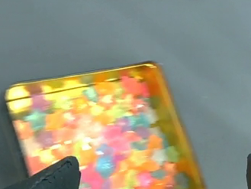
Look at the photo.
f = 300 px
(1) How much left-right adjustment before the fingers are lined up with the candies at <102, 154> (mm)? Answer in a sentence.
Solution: The lateral shift required before the jaws line up with the candies at <102, 154> is 64 millimeters to the left.
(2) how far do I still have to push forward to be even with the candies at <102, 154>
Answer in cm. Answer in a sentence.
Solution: Depth-wise, along the approach, the candies at <102, 154> lies in front of the fingers by 10.3 centimeters.
